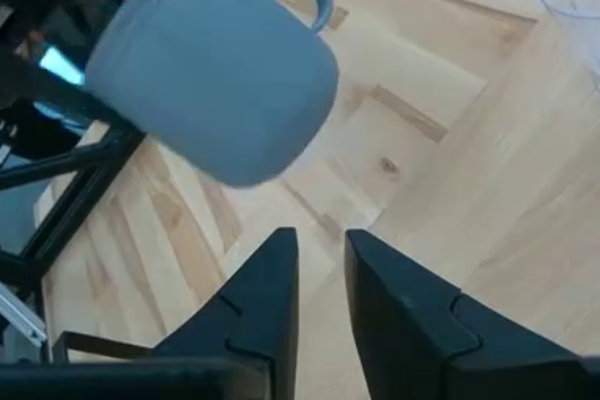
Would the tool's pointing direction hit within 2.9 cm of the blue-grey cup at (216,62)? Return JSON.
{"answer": false}

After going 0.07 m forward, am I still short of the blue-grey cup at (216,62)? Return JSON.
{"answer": true}

